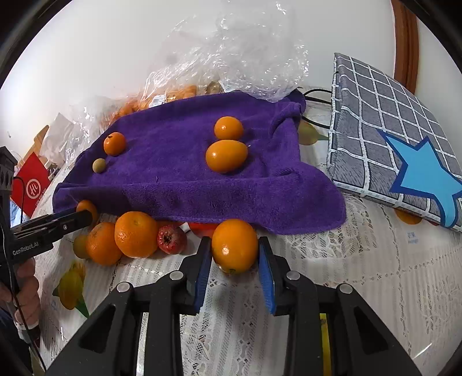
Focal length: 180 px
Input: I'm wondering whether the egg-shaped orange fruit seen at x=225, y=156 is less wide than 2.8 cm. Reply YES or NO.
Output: NO
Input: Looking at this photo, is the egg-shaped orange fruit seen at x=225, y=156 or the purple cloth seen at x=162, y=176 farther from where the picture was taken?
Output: The purple cloth sits farther back.
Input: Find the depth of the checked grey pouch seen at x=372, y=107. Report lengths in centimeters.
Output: Looks like 17.8 cm.
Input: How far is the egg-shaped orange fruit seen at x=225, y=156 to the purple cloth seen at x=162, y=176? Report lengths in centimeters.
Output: They're about 8.0 cm apart.
